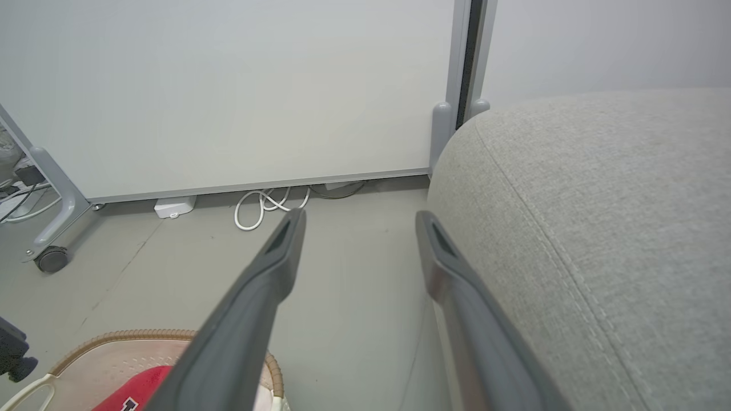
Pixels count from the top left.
> Report the depth value at the spot at pixel (x=235, y=150). Report lengths in cm. Reply in plain English.
The camera is 64.6 cm from the spot at pixel (x=235, y=150).
> Ranking the spot at pixel (x=639, y=277) and the spot at pixel (x=296, y=202) by distance from the camera, which comes out farther? Reply in plain English.
The more distant is the spot at pixel (x=296, y=202).
> The spot at pixel (x=490, y=29) is it farther from camera than the spot at pixel (x=203, y=232)? (yes/no)
no
> Give me the range from the camera to the spot at pixel (x=217, y=24). Report lengths in cm. Reply in plain English.
The depth is 48.7 cm.
> Distance of the spot at pixel (x=364, y=363) relative to the spot at pixel (x=296, y=202), in cm? Reply in plain English.
About 44.5 cm.
